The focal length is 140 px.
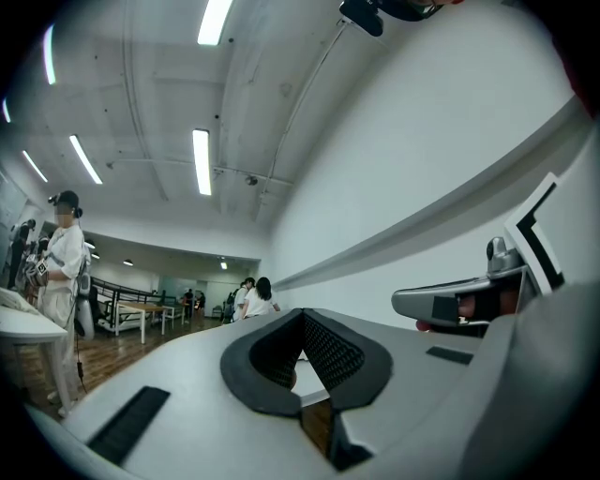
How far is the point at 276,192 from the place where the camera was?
2.624 meters

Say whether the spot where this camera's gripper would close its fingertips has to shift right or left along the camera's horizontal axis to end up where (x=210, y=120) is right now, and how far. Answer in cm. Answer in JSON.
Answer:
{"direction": "left", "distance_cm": 132.4}

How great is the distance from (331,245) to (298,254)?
0.684 meters

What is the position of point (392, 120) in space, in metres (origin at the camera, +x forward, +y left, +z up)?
(0.687, -0.613, 0.797)

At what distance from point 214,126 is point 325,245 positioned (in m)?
2.327

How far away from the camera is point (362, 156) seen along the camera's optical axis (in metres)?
0.948

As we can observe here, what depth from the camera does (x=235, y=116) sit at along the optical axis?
57.68 inches

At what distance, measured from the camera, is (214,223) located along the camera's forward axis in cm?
310.4

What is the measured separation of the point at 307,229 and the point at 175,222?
3.201m

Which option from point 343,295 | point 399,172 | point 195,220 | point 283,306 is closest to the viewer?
point 399,172

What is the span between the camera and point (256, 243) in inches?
133.85

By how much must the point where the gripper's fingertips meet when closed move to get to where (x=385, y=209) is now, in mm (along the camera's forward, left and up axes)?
(629, -480, 222)

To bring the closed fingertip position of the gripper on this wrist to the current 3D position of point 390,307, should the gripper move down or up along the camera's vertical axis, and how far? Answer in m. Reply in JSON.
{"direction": "down", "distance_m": 0.382}

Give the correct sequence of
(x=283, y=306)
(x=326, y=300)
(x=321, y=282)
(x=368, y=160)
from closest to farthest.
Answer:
(x=368, y=160) → (x=326, y=300) → (x=321, y=282) → (x=283, y=306)

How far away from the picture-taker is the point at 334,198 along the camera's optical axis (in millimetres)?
1239

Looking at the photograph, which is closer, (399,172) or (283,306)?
(399,172)

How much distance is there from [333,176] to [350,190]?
0.341m

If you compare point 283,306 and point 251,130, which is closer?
point 251,130

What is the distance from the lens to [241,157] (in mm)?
2076

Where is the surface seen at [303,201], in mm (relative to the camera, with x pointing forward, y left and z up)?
(1885, -30, 513)

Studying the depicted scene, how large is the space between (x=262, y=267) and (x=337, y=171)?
8.855 ft

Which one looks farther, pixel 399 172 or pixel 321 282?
pixel 321 282

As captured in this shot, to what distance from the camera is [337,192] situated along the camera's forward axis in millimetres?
1205

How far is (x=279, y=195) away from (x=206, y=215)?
1959 millimetres

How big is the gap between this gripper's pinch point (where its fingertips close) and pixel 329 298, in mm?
1380

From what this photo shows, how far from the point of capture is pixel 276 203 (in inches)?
115.21

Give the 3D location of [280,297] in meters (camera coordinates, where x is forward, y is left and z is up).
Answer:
(2.694, 0.404, -1.180)
